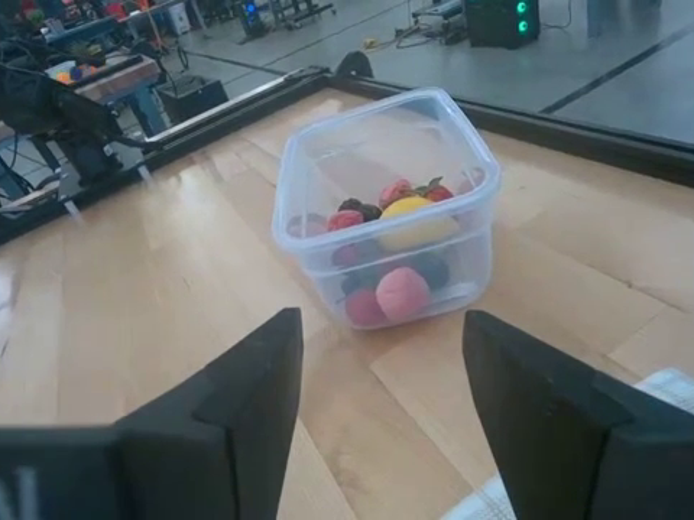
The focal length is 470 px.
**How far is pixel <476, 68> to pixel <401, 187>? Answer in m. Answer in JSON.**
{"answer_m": 3.305}

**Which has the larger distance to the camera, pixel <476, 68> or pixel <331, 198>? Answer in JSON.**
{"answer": "pixel <476, 68>"}

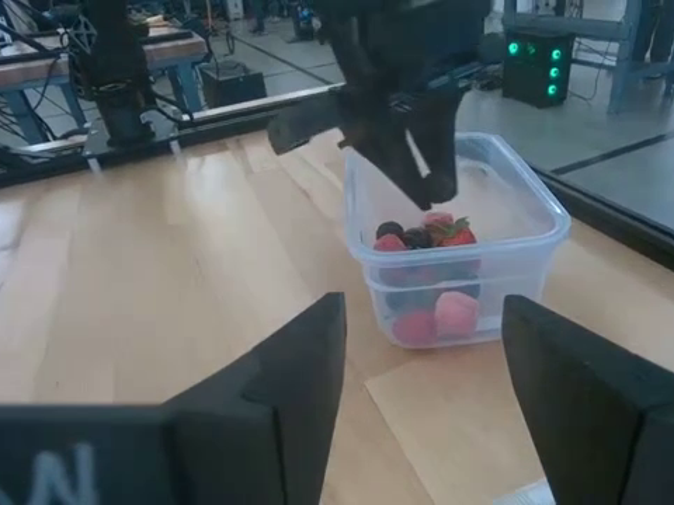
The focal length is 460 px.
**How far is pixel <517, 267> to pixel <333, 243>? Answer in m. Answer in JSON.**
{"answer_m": 0.193}

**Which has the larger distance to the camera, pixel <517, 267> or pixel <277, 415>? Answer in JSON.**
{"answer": "pixel <517, 267>"}

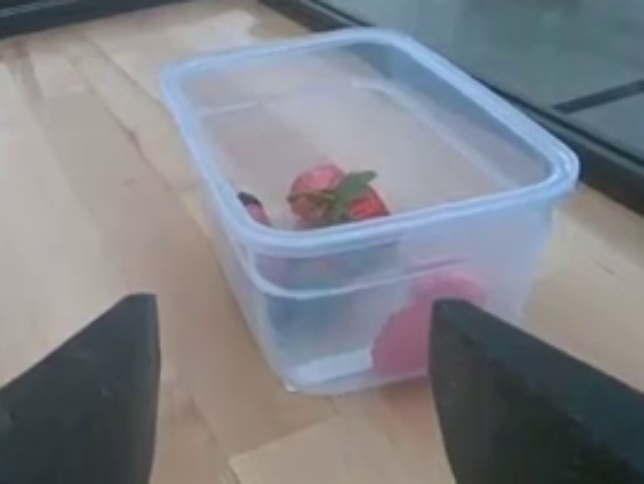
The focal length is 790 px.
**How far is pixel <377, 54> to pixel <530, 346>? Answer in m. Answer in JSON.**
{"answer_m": 0.315}

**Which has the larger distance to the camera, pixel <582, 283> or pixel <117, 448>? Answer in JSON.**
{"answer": "pixel <582, 283>"}

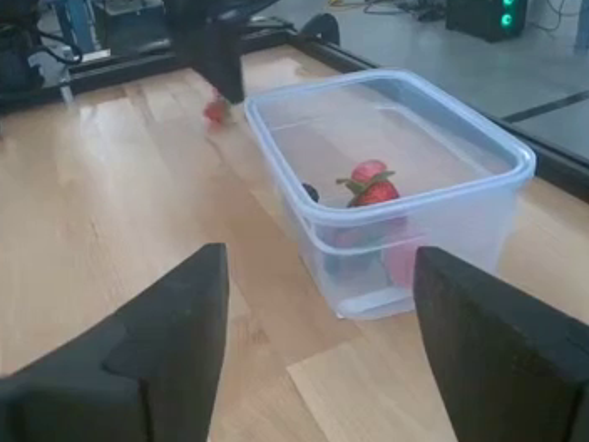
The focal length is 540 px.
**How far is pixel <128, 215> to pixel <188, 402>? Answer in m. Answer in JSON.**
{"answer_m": 0.366}

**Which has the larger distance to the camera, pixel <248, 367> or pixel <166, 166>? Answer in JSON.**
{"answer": "pixel <166, 166>"}

